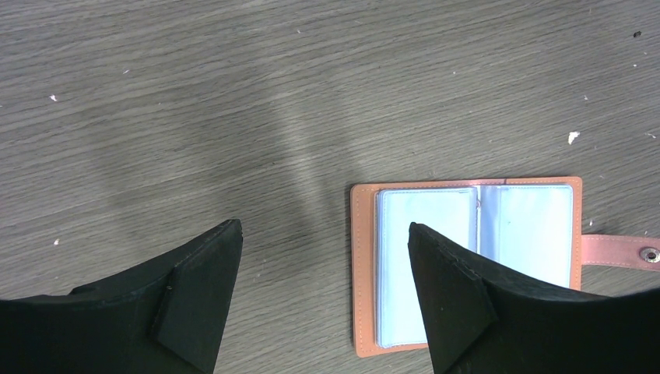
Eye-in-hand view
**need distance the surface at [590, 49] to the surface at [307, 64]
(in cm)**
19.2 cm

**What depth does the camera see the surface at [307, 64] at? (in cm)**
18.9 cm

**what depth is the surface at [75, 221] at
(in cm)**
17.3 cm

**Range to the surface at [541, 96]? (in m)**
0.219 m

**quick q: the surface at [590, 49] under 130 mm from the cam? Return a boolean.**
False

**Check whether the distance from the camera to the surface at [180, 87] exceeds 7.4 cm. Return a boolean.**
True

